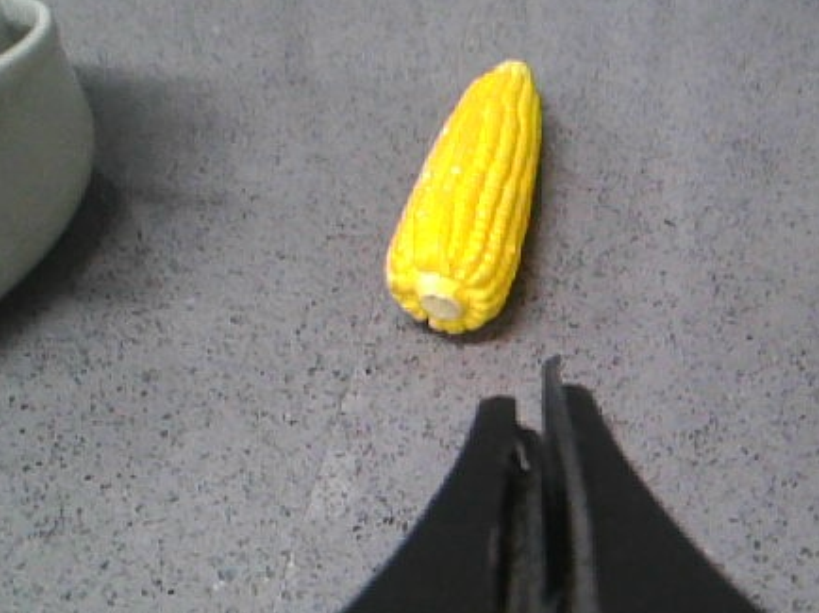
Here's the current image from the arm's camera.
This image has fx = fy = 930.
is the corn near column 457, row 242 over 2 cm wide
(yes/no) yes
